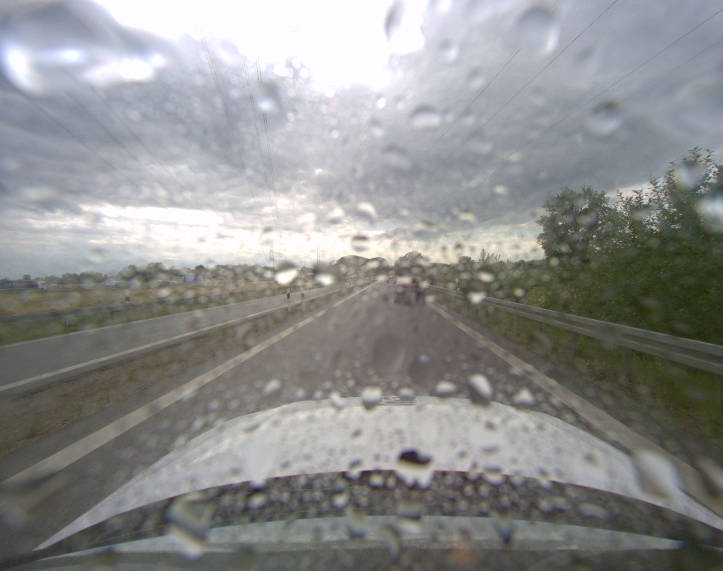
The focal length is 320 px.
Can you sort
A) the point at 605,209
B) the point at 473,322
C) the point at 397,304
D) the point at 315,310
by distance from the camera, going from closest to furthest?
1. the point at 605,209
2. the point at 473,322
3. the point at 315,310
4. the point at 397,304

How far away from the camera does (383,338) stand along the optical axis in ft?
25.7

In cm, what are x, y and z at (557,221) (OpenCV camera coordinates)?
(4725, -1526, 7387)

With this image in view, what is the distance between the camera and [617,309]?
22.8ft

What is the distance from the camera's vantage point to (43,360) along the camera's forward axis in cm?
749

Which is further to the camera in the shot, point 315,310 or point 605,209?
point 315,310

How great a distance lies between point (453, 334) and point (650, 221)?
468 cm

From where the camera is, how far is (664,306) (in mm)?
6369

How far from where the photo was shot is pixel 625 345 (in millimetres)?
4348

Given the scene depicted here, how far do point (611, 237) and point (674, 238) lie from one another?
4.01 feet

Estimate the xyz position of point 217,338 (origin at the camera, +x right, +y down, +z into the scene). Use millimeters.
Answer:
(-3862, 1395, 9106)

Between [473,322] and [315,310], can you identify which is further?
[315,310]

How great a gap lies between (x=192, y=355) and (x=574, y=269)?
10.3 metres

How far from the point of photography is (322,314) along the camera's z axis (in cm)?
1345

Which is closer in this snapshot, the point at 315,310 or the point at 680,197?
the point at 680,197

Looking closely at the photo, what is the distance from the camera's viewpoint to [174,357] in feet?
22.5

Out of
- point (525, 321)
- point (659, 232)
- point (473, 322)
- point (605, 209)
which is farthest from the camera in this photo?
point (473, 322)

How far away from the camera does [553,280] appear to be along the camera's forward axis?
974 centimetres

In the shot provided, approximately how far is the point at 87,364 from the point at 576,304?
36.6 ft

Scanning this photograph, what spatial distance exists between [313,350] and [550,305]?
9000 mm

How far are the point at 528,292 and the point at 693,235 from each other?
869 cm

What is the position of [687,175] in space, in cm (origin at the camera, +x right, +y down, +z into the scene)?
(640, -213, 578)

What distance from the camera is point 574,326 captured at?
5562mm
